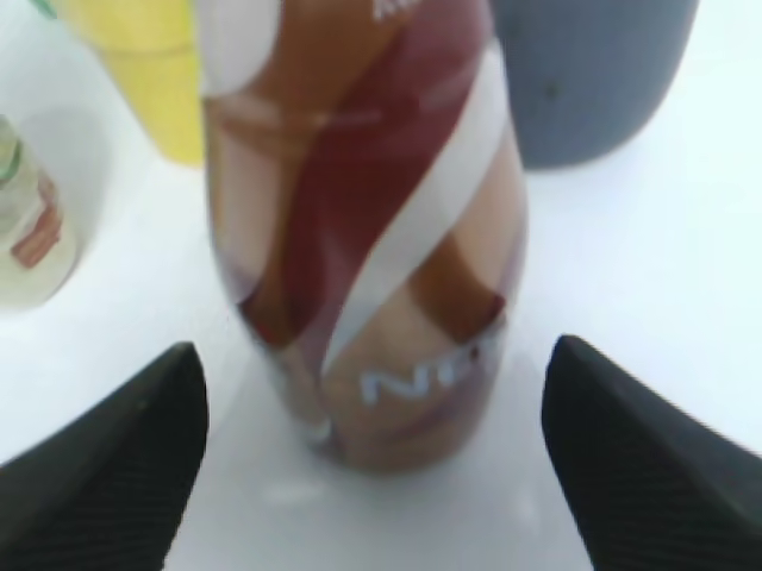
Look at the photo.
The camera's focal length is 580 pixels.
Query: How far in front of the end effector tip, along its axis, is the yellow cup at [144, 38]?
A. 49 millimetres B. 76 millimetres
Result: B.
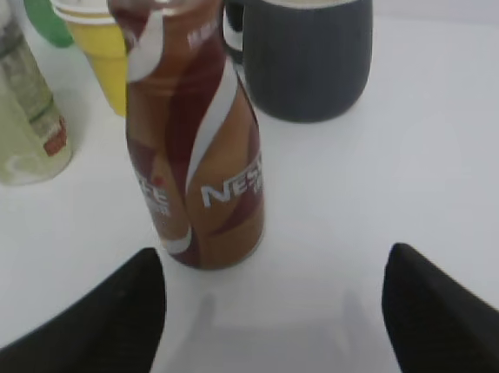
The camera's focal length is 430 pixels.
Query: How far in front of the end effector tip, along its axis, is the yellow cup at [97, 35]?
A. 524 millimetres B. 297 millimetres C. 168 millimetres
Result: C.
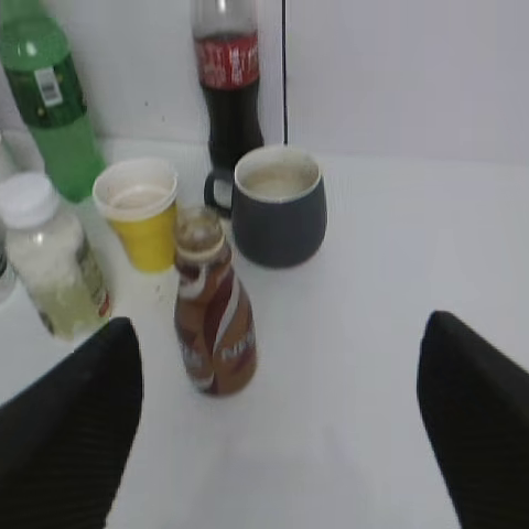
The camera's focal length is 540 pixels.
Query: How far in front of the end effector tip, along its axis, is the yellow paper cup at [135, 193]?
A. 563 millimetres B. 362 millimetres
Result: B.
